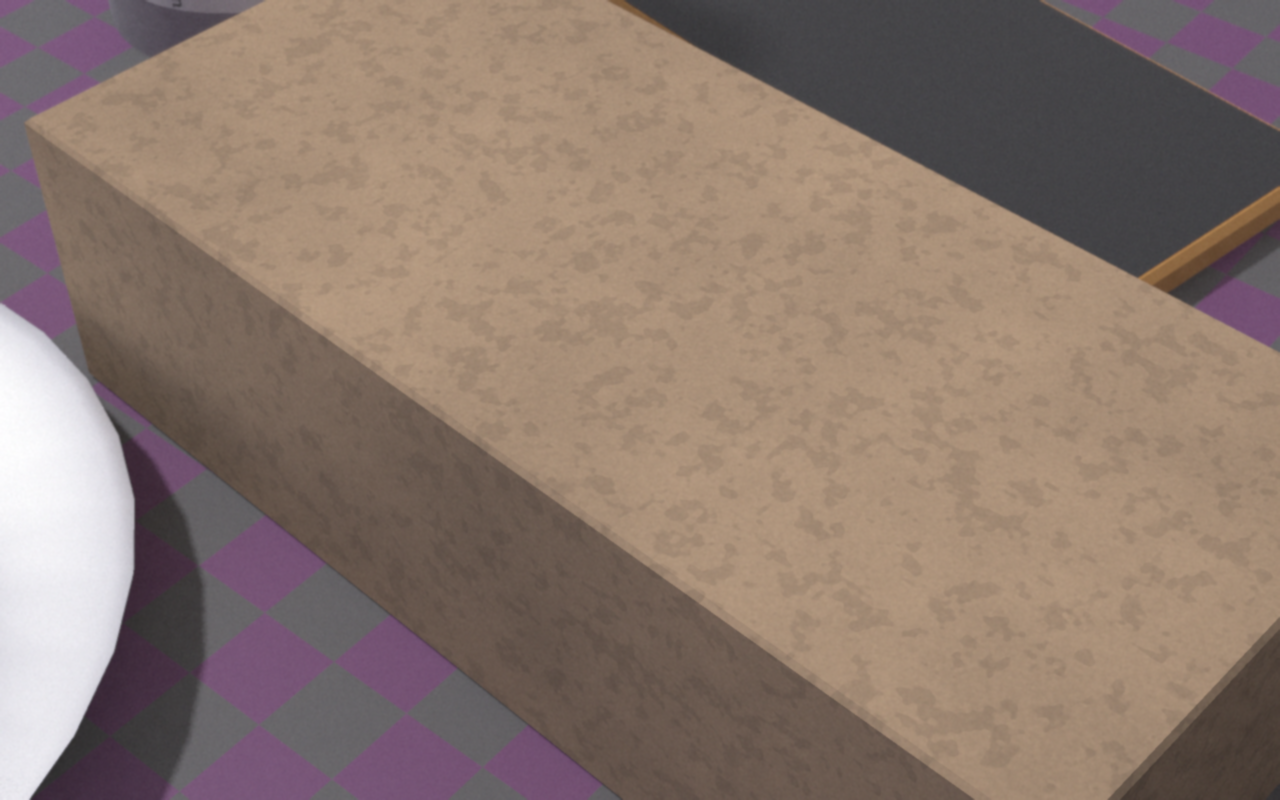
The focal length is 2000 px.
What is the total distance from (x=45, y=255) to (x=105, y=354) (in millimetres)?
46

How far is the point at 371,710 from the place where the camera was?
0.30 metres

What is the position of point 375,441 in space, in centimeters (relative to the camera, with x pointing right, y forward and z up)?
(-3.8, 28.9, -0.6)

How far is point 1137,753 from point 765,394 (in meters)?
0.07

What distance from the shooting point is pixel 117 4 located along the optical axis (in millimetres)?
432

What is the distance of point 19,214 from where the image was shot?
1.290 feet

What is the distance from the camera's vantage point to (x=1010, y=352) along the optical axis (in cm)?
28.0

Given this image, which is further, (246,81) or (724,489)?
(246,81)

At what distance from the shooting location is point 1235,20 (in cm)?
44.2

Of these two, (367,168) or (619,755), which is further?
(367,168)

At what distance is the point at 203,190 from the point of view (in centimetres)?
30.7

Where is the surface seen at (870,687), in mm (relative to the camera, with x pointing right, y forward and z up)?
(27, 237, -34)

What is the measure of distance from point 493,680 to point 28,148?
175 millimetres

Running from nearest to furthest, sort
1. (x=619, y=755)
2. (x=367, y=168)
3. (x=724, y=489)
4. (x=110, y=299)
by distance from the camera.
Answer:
(x=724, y=489) → (x=619, y=755) → (x=367, y=168) → (x=110, y=299)

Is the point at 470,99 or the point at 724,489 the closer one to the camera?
the point at 724,489

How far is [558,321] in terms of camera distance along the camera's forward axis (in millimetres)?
285

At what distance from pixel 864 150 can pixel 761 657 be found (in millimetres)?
102

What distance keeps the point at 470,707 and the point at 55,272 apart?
13.4 cm

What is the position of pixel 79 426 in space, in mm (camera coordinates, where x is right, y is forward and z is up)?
(-92, 329, -4)

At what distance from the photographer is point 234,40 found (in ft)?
1.10

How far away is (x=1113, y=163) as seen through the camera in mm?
391

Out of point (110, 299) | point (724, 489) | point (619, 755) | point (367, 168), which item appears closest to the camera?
point (724, 489)

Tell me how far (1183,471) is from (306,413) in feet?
0.42
